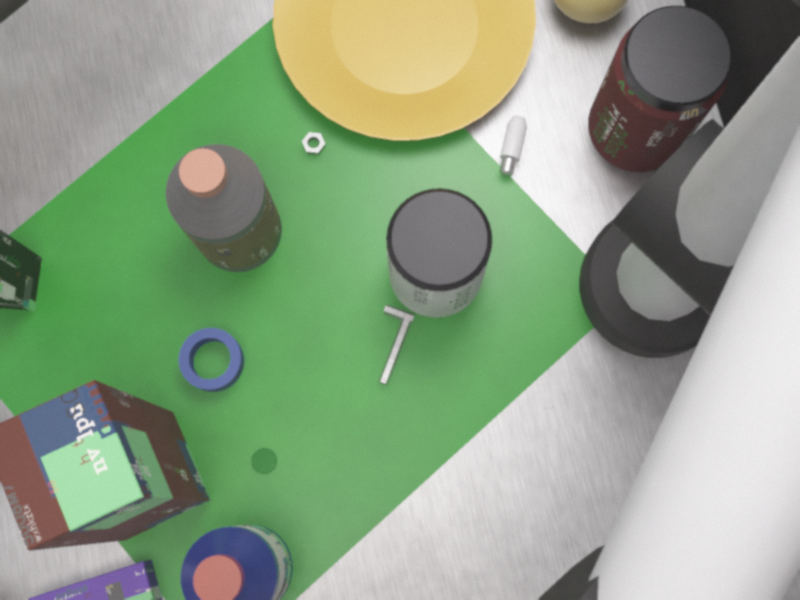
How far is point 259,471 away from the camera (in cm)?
81.5

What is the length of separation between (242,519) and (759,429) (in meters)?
0.524

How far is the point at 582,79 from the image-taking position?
876 millimetres

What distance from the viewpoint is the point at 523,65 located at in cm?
85.6

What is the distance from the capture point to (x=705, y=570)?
1.247ft

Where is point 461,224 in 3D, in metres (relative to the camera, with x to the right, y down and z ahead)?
(0.043, -0.052, 0.739)

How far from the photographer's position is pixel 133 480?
60.8cm

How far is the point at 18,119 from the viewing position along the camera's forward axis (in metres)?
0.874

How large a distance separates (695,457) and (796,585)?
487mm

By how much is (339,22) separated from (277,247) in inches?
7.73

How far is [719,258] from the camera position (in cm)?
61.0

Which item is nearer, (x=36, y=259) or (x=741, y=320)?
(x=741, y=320)

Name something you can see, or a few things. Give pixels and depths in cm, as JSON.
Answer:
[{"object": "bottle", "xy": [224, 207], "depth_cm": 72.7}]

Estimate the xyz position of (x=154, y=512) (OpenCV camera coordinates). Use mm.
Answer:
(-164, 142, 713)

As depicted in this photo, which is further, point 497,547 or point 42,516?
point 497,547

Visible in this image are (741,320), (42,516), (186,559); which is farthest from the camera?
(186,559)

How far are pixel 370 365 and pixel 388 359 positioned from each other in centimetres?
1.6

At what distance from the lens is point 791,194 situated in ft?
1.155
